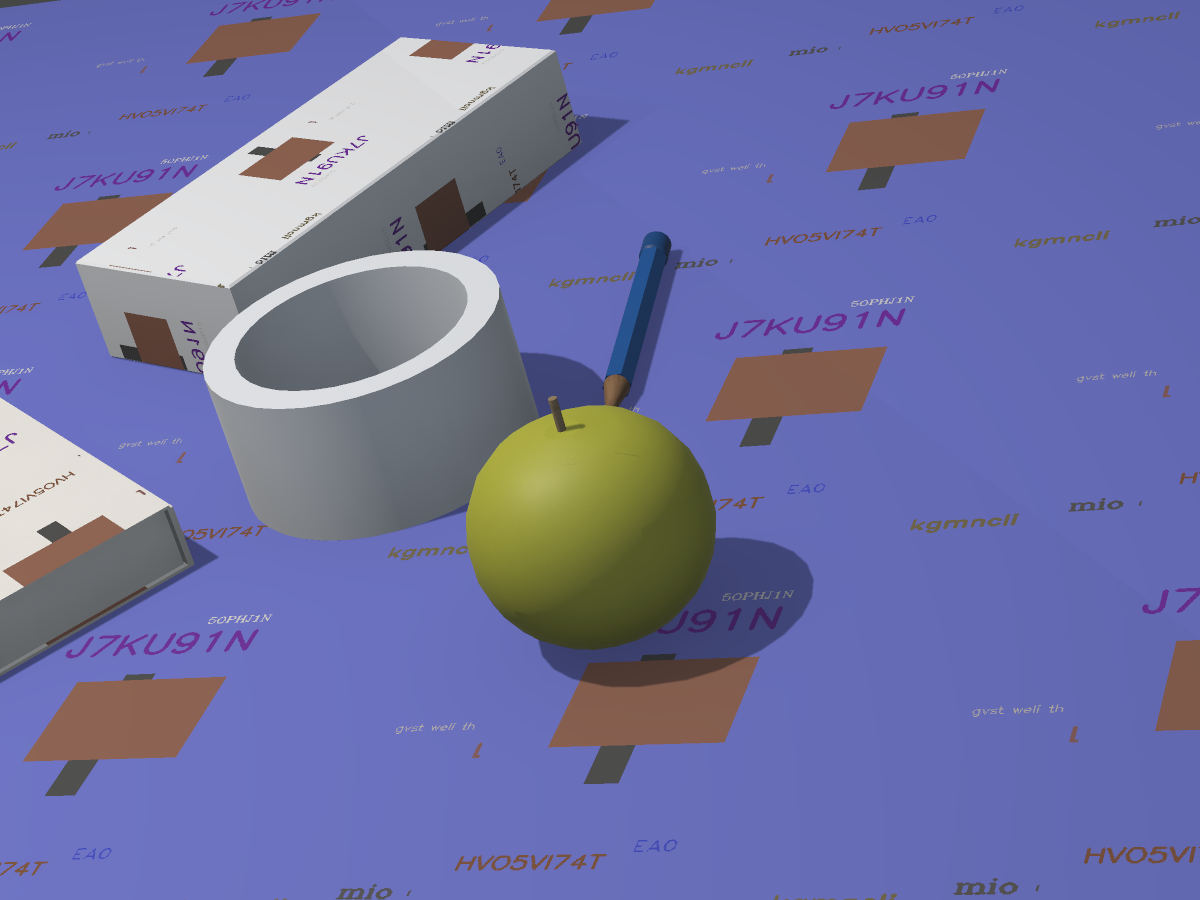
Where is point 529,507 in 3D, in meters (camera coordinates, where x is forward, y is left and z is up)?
(0.848, 0.019, -0.015)

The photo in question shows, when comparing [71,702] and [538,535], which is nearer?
[538,535]

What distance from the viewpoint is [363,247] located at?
110.2 centimetres

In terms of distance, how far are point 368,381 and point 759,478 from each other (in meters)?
0.12

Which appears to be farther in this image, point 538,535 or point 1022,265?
point 1022,265

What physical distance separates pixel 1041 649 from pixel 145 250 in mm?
405

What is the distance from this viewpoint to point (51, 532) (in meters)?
0.97

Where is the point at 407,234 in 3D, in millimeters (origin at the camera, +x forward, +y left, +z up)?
(1118, 68, 76)

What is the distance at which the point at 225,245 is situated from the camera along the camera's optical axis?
42.77 inches

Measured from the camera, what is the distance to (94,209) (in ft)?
4.09

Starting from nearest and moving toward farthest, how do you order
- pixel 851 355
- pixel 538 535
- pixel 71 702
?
1. pixel 538 535
2. pixel 71 702
3. pixel 851 355

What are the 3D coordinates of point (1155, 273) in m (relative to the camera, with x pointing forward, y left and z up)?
(0.986, -0.174, 0.055)

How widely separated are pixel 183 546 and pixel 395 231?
0.18m

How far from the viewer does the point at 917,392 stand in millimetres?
960

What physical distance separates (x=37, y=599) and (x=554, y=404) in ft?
0.64

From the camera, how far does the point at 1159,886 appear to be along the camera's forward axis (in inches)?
28.95

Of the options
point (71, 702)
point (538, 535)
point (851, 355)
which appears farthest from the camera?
point (851, 355)

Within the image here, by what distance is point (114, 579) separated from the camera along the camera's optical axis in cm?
97.0

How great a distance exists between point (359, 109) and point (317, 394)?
0.23 m

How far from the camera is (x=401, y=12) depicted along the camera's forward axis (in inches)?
53.10

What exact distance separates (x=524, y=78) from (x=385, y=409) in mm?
242

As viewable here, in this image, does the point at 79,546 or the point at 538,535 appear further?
the point at 79,546

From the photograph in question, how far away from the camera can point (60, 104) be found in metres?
1.36
